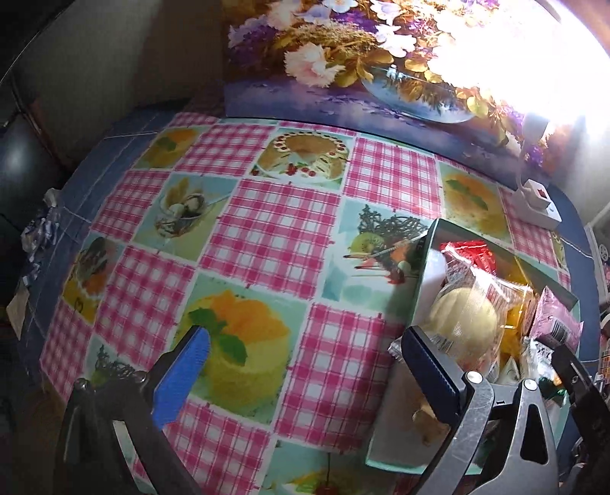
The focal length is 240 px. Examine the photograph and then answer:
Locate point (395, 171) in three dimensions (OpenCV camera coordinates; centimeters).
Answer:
(11.8, -11.6, 27.0)

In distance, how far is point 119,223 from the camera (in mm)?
258

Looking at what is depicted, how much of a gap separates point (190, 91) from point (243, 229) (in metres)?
0.464

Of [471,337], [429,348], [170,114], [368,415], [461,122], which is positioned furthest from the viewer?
[170,114]

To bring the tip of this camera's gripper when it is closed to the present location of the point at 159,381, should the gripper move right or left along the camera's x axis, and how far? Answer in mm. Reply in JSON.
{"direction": "left", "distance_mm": 50}

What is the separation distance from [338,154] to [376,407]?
11.46 inches

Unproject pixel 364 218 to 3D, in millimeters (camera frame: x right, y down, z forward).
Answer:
(65, -46, 241)

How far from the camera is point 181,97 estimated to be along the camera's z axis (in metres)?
0.420

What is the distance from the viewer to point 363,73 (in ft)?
0.777

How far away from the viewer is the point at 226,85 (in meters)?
0.296

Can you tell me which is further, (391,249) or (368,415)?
(391,249)

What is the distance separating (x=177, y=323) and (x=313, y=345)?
0.434 ft

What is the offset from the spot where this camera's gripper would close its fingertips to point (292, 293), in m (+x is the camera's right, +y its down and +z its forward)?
(-0.010, -0.006, 0.079)

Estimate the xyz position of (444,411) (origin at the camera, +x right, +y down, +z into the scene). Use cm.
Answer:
(5.1, 5.5, 6.1)

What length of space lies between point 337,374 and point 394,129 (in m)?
0.325

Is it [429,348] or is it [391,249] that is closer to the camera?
[429,348]

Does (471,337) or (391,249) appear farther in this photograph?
(391,249)

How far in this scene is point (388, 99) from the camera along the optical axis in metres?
0.254

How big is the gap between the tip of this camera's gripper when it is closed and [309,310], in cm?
7.3

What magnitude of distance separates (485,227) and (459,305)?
180 mm

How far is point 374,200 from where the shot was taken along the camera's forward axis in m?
0.249

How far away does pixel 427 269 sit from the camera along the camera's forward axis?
21.2 centimetres

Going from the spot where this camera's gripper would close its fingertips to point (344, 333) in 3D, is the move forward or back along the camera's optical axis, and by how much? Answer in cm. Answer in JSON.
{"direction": "forward", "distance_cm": 6.2}

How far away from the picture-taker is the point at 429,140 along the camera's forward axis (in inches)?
10.89

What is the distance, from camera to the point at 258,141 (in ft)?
0.999

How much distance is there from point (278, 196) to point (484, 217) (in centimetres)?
26.9

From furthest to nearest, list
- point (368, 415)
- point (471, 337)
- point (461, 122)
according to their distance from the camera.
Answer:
1. point (461, 122)
2. point (368, 415)
3. point (471, 337)
